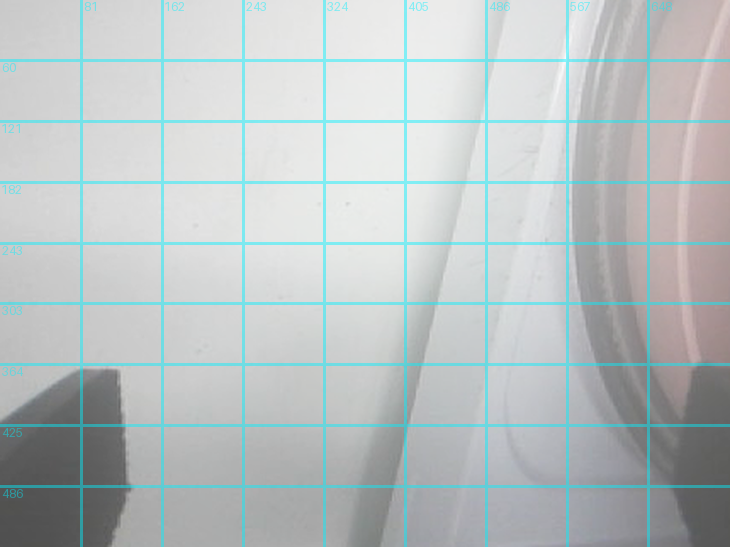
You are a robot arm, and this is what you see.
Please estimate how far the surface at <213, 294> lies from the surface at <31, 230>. 2.0 inches.
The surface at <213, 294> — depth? 9.4 inches.
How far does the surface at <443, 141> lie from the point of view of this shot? 10.4 inches.
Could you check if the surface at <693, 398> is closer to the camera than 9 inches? Yes.
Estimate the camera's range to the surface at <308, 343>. 10.1 inches.
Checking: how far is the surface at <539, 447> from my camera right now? 9.2 inches.
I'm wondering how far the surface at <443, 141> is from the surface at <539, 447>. 3.8 inches.
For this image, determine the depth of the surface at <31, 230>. 8.3 inches.
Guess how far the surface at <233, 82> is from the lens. 8.9 inches.
